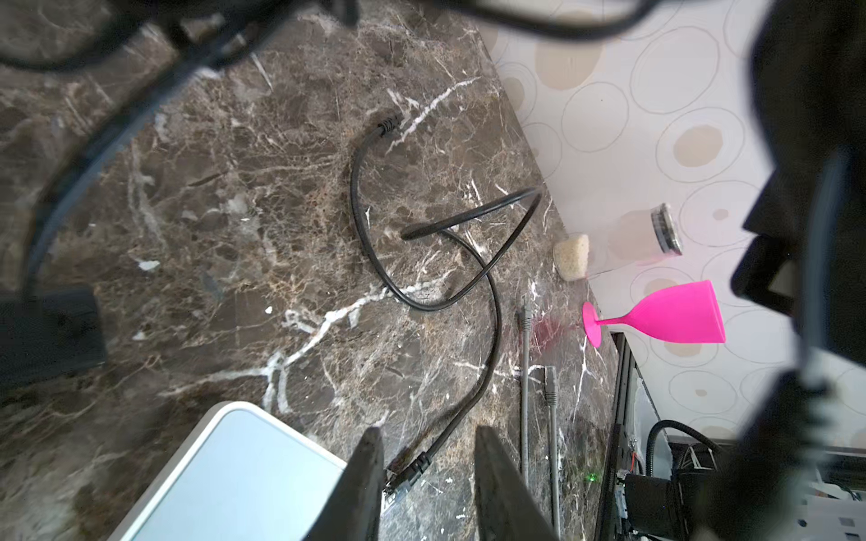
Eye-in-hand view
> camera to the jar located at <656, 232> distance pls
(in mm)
Roughly 395 mm from the viewpoint.
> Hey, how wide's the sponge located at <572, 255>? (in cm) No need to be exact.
Something like 5 cm.
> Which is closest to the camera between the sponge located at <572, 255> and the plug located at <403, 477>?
The closer one is the plug.
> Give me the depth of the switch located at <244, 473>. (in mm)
Looks like 134 mm.
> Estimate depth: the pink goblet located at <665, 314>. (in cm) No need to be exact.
Around 44 cm.
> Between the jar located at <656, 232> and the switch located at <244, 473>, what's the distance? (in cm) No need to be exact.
That's roughly 48 cm.
